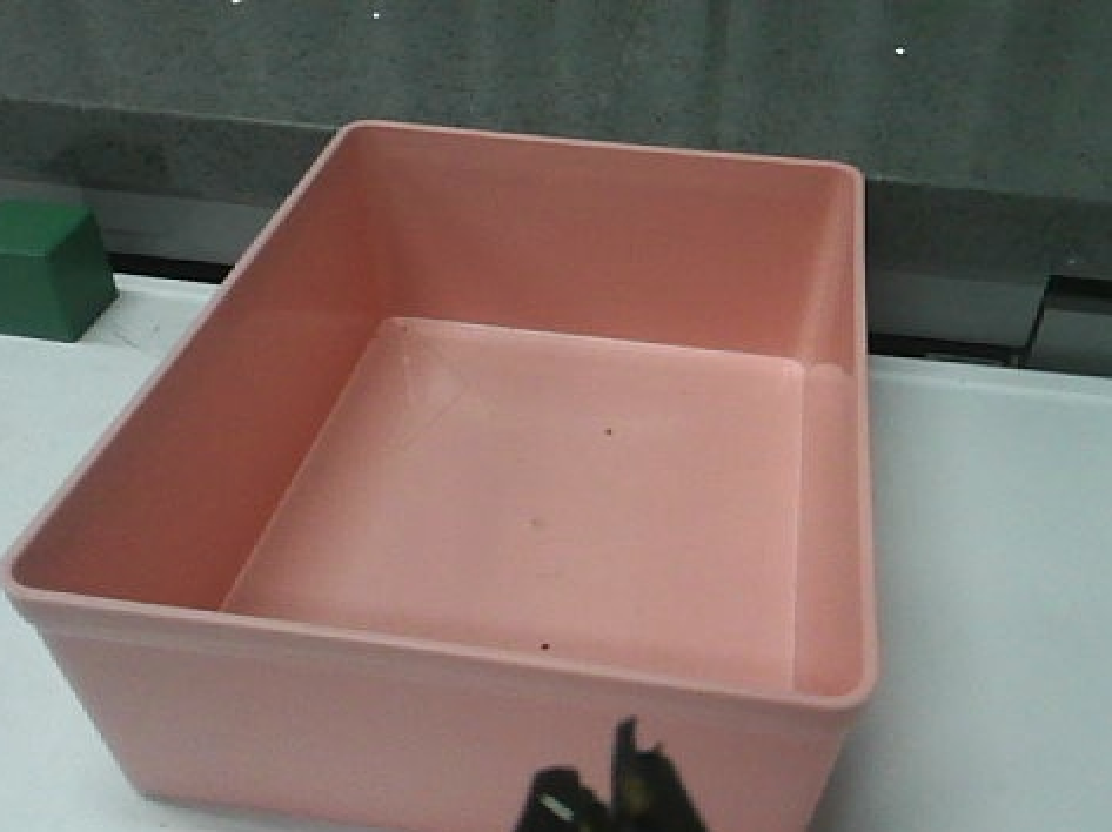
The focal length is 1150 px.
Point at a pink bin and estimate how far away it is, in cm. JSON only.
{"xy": [490, 475], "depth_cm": 50.7}
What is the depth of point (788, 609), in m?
0.45
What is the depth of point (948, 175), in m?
0.53
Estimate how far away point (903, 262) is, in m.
0.56
